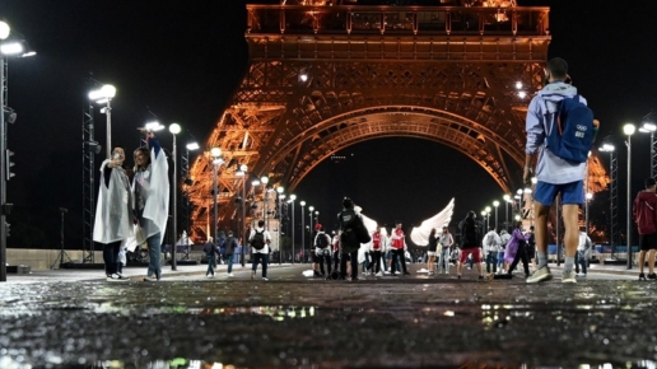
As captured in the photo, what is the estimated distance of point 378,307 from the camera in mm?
6743

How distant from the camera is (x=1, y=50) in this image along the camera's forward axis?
877 inches

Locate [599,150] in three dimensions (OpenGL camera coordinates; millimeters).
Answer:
(13686, 1714, -59044)

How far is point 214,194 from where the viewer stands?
43.6 metres

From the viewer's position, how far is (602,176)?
4621 cm

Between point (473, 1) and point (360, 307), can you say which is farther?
point (473, 1)

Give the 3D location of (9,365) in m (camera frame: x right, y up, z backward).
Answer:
(-0.91, -0.52, -3.41)

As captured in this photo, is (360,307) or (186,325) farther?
(360,307)

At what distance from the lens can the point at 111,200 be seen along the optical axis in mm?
13571

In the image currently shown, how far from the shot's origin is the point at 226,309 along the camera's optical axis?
21.6 feet

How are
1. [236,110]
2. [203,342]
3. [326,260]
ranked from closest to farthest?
[203,342]
[326,260]
[236,110]

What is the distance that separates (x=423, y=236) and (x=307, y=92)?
11.0 metres

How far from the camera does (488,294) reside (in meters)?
8.50

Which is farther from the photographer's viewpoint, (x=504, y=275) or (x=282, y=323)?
(x=504, y=275)

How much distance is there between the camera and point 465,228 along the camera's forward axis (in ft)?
79.7

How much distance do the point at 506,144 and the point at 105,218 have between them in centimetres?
3344

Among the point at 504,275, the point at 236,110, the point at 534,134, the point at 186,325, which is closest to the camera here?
the point at 186,325

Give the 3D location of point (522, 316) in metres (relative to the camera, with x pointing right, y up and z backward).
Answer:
(0.93, -0.63, -5.58)

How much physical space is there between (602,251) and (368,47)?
2508cm

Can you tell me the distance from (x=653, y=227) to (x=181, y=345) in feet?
43.3

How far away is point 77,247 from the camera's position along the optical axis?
7892 centimetres

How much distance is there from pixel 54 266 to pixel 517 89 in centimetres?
1877

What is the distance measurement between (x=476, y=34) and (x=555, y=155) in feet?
120
